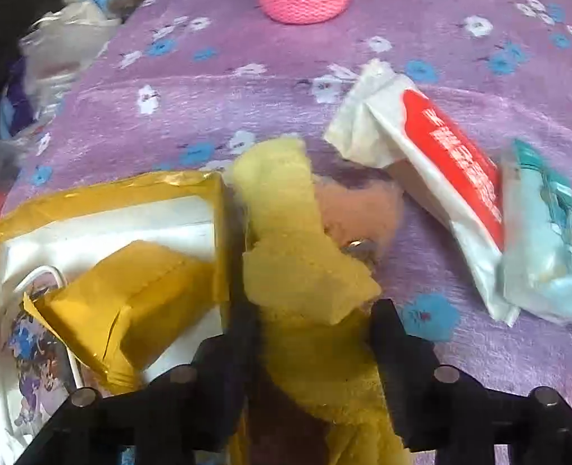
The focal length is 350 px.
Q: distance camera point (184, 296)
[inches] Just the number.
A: 5.3
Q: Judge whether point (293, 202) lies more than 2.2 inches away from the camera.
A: yes
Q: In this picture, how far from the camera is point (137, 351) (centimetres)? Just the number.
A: 11.5
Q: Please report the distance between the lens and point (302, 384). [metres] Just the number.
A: 0.105
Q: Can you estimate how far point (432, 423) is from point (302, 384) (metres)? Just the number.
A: 0.048
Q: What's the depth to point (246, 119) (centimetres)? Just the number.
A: 20.2
